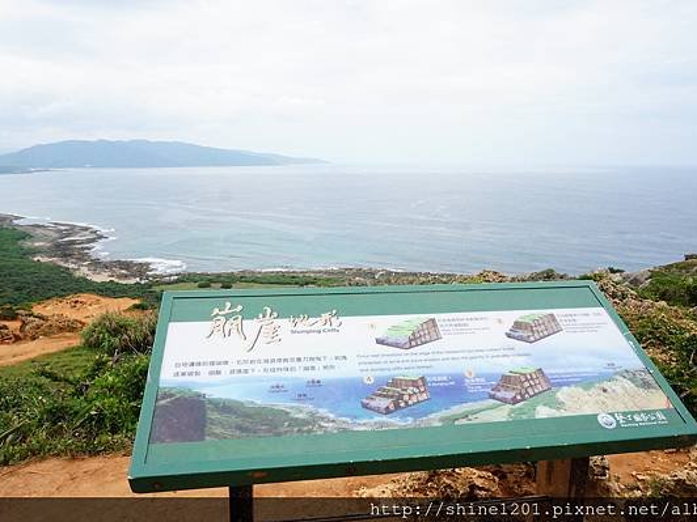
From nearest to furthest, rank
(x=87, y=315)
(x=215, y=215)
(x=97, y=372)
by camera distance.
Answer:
1. (x=97, y=372)
2. (x=87, y=315)
3. (x=215, y=215)

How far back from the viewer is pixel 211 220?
5867 cm

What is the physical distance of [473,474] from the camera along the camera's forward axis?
4.29 metres

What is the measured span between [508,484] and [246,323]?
2.44 m

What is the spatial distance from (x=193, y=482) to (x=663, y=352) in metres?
5.69

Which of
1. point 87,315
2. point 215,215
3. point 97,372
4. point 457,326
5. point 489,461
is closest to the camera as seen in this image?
point 489,461

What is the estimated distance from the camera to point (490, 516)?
152 inches

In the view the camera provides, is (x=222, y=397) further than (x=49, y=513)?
No

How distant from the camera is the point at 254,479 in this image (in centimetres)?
233

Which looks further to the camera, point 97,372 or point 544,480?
point 97,372

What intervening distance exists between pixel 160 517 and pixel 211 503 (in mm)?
349

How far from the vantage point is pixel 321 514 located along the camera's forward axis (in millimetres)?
3990

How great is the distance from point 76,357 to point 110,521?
809 centimetres

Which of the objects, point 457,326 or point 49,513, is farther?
point 49,513

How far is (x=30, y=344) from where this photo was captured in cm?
1306

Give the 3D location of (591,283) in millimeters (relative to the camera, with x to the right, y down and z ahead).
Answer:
(1403, 129, 3462)

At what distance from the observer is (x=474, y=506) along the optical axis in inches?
132

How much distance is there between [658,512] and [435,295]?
2162 millimetres

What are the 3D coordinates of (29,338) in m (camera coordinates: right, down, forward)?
(-7.47, 1.81, 13.85)

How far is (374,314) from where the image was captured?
3.06m

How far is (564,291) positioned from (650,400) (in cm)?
77

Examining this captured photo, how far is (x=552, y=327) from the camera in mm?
3134

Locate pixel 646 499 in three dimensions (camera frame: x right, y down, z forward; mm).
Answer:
(1936, 1550, 3899)
